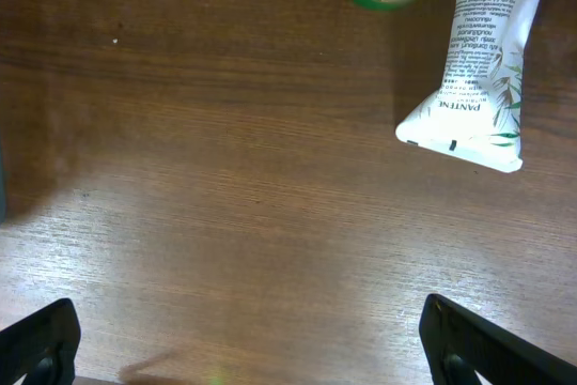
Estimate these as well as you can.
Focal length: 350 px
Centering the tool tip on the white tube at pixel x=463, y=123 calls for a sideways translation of 12.6 centimetres to the right.
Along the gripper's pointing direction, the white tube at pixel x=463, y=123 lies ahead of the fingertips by 13.1 centimetres.
